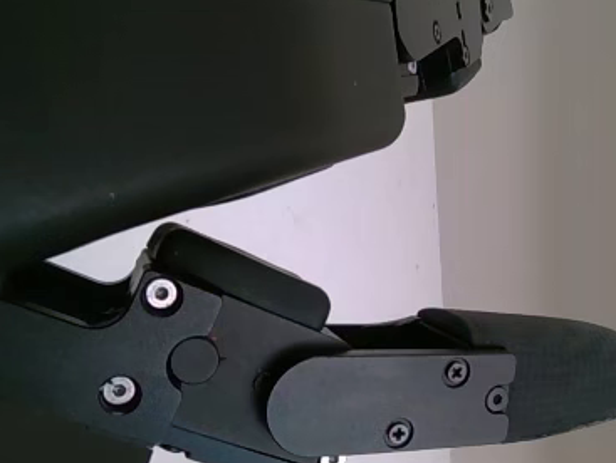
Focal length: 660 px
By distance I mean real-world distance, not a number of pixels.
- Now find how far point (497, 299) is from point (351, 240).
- About 0.236 metres.
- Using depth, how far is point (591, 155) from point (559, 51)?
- That's roughly 0.091 metres.
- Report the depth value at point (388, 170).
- Depth: 0.512 metres.
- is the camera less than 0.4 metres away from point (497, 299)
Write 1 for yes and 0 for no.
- 0
